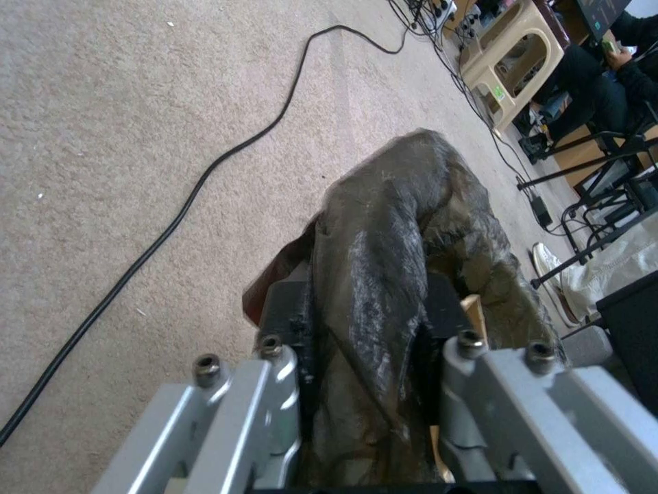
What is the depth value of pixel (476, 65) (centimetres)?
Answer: 175.9
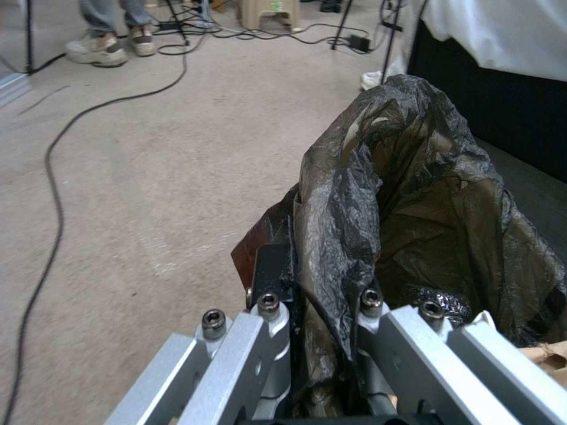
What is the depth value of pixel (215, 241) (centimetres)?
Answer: 67.8
